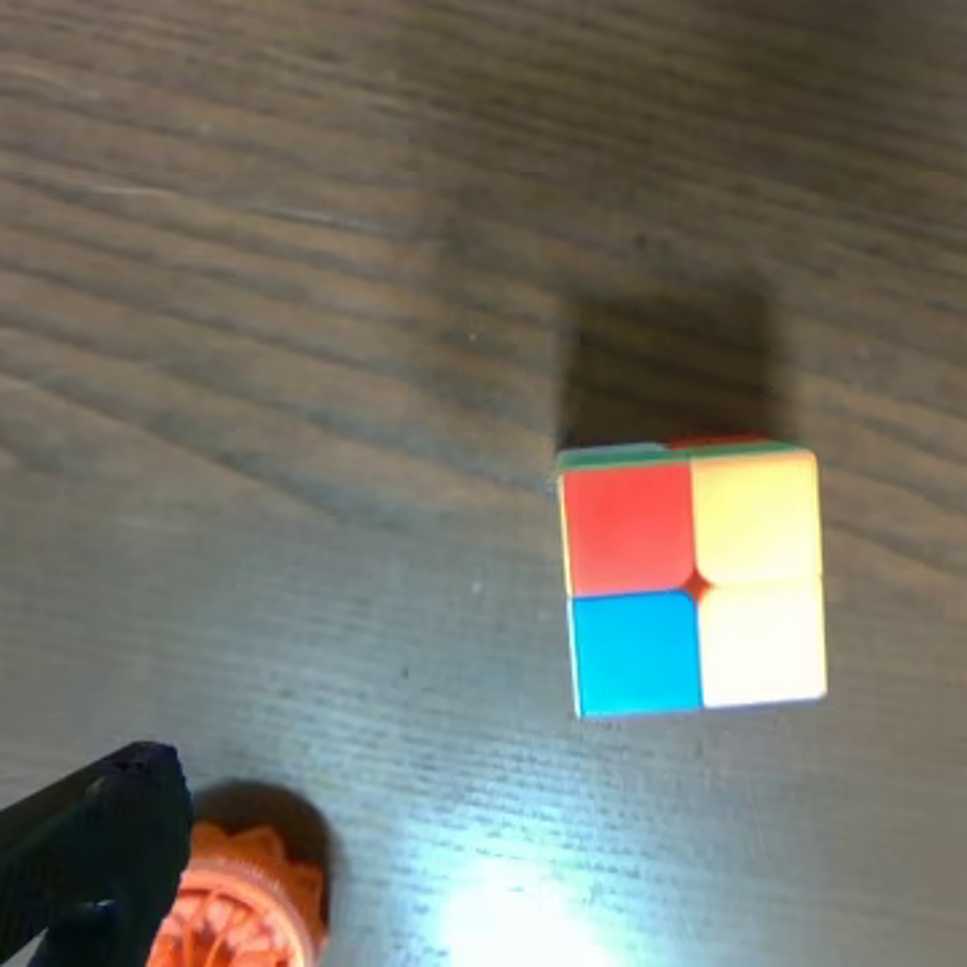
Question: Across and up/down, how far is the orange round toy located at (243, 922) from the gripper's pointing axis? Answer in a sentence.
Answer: It's 78 mm to the left and 104 mm down.

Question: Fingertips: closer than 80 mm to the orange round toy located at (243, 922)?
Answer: No.

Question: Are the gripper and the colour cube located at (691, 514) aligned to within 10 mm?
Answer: No.

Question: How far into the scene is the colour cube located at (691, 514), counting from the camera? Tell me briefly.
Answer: Somewhere near 166 mm.

